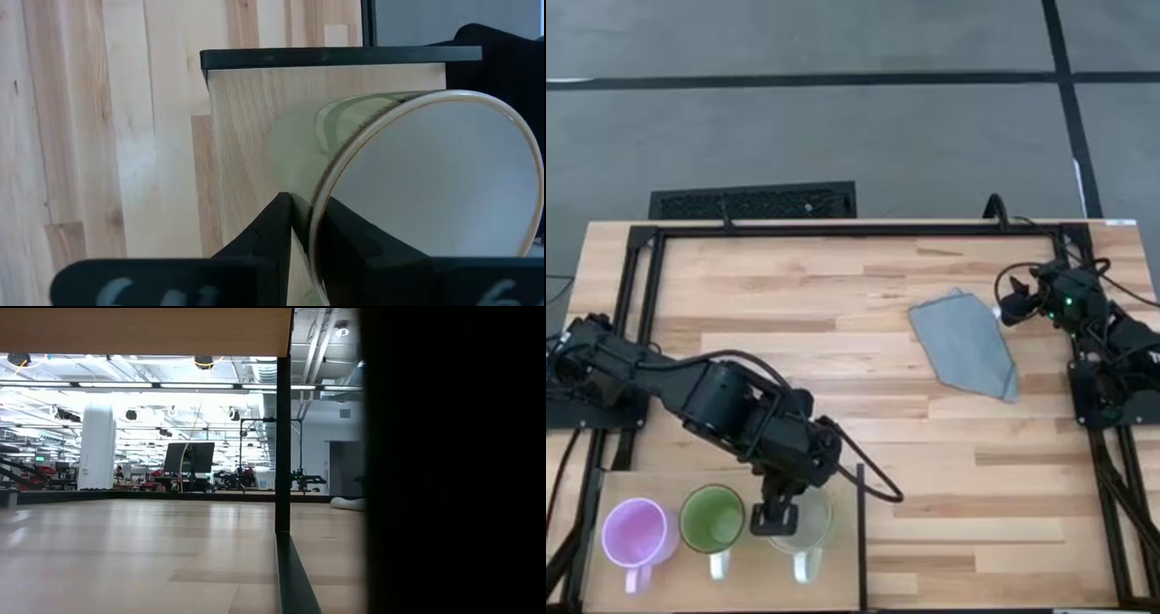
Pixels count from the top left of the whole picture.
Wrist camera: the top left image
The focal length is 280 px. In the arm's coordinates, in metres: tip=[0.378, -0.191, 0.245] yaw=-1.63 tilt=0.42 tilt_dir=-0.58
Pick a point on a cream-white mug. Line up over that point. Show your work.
Cream-white mug: pixel (425, 170)
Going straight down, the gripper lands at: (260, 183)
Offset right in the image ≈ 0.060 m
Offset up in the image ≈ 0.012 m
Image right, in the arm's axes = (cos(yaw), sin(yaw)) = (cos(-1.63), sin(-1.63)) = (-0.059, -0.998)
Image up, in the arm's axes = (-sin(yaw), cos(yaw)) = (0.998, -0.059)
Move = offset right × image right + offset up × image up = 0.060 × (-0.059, -0.998) + 0.012 × (0.998, -0.059) = (0.008, -0.061) m
New position = tip + move = (0.378, -0.191) + (0.008, -0.061) = (0.386, -0.252) m
Distance to move = √(0.008² + (-0.061)²) = 0.062 m
Lined up to begin with (within 0.02 m)? 0.062 ≥ 0.02, so no
